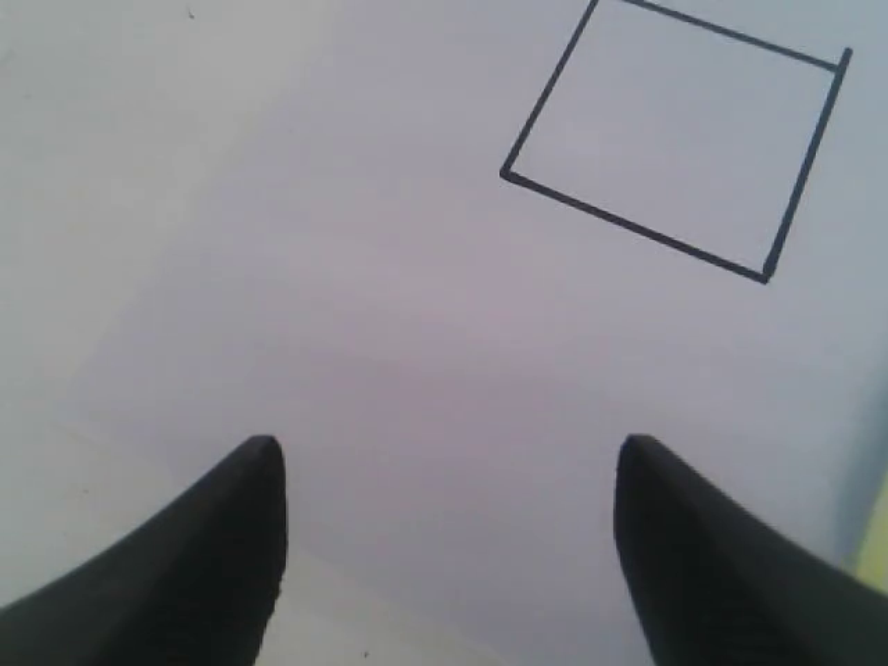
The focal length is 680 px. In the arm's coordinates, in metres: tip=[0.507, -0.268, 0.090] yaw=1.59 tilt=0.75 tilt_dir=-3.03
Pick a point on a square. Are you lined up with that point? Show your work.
Square: at (680, 139)
Where the gripper would land if lowered vertically: (471, 523)
Error right in the picture ≈ 0.078 m
Error up in the picture ≈ 0.132 m
Picture right, in the arm's axes = (cos(yaw), sin(yaw)) = (cos(1.59), sin(1.59)) = (-0.019, 1.000)
Picture up, in the arm's axes = (-sin(yaw), cos(yaw)) = (-1.000, -0.019)
Move = error right · picture right + error up · picture up = 0.078 · (-0.019, 1.000) + 0.132 · (-1.000, -0.019) = (-0.133, 0.075) m
New position = tip + move = (0.507, -0.268) + (-0.133, 0.075) = (0.374, -0.193) m
Distance to move = √((-0.133)² + 0.075²) = 0.153 m
Lined up (within 0.02 m)? 0.153 ≥ 0.02, so no
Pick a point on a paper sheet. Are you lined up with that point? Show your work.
Paper sheet: at (418, 278)
Where the gripper would land if lowered vertically: (471, 523)
Error right in the picture ≈ -0.016 m
Error up in the picture ≈ 0.078 m
Picture right, in the arm's axes = (cos(yaw), sin(yaw)) = (cos(1.59), sin(1.59)) = (-0.019, 1.000)
Picture up, in the arm's axes = (-sin(yaw), cos(yaw)) = (-1.000, -0.019)
Move = error right · picture right + error up · picture up = -0.016 · (-0.019, 1.000) + 0.078 · (-1.000, -0.019) = (-0.078, -0.017) m
New position = tip + move = (0.507, -0.268) + (-0.078, -0.017) = (0.429, -0.285) m
Distance to move = √((-0.078)² + (-0.017)²) = 0.080 m
Lined up (within 0.02 m)? 0.080 ≥ 0.02, so no
